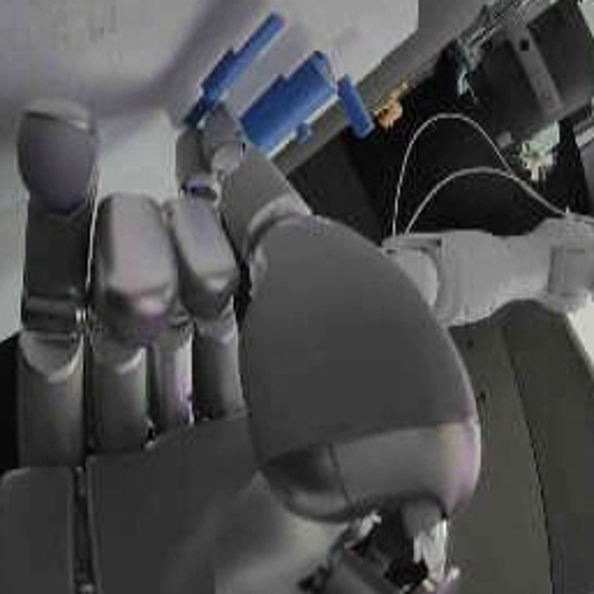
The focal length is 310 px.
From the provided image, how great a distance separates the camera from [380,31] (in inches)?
7.76

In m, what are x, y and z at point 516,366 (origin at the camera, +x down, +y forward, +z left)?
(0.525, 2.342, -1.868)

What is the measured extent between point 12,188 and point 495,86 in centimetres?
136.2

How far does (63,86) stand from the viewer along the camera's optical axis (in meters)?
0.064

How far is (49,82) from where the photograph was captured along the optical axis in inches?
2.31

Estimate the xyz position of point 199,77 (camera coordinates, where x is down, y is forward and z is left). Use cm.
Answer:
(-7.3, 11.1, 3.9)

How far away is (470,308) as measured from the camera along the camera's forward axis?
426 millimetres

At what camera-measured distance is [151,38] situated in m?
0.074

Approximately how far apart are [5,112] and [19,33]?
0.93 inches

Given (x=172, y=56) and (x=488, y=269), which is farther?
(x=488, y=269)

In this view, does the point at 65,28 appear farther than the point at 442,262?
No

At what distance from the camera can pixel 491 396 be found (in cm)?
249.5

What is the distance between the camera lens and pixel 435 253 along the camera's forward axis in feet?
1.403

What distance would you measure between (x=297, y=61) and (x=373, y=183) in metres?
3.159

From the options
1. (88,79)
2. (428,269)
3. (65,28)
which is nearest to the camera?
(65,28)

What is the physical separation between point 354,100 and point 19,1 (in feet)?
0.759

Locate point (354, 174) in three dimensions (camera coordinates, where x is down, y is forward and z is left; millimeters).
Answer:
(-1002, 3128, -625)

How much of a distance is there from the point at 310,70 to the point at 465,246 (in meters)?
0.396

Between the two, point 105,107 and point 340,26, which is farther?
point 340,26

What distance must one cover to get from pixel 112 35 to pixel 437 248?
449 mm

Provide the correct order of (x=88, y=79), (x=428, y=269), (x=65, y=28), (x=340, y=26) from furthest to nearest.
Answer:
(x=428, y=269), (x=340, y=26), (x=88, y=79), (x=65, y=28)

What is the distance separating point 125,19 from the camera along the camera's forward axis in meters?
0.061

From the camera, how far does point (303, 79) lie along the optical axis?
0.120 meters
